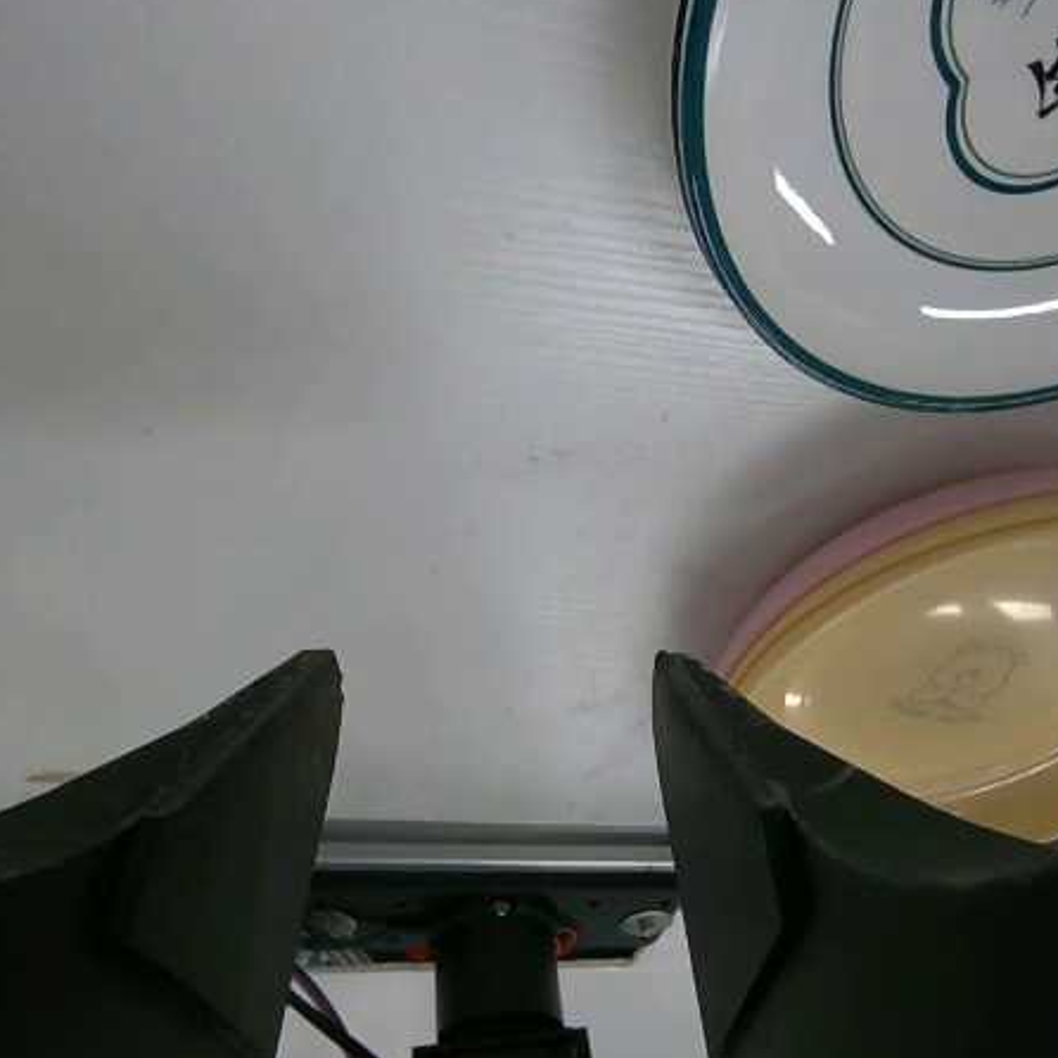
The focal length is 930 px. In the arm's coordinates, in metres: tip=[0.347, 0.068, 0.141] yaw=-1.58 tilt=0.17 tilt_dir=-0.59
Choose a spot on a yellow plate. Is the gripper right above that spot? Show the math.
Yellow plate: at (1028, 672)
Going straight down, the gripper lands at: (456, 304)
Offset right in the image ≈ 0.213 m
Offset up in the image ≈ -0.162 m
Image right, in the arm's axes = (cos(yaw), sin(yaw)) = (cos(-1.58), sin(-1.58)) = (-0.009, -1.000)
Image up, in the arm's axes = (-sin(yaw), cos(yaw)) = (1.000, -0.009)
Move = offset right × image right + offset up × image up = 0.213 × (-0.009, -1.000) + (-0.162) × (1.000, -0.009) = (-0.164, -0.212) m
Goal = tip + move = (0.347, 0.068) + (-0.164, -0.212) = (0.183, -0.144) m
Distance to move = √((-0.164)² + (-0.212)²) = 0.268 m
Lined up (within 0.02 m)? 0.268 ≥ 0.02, so no
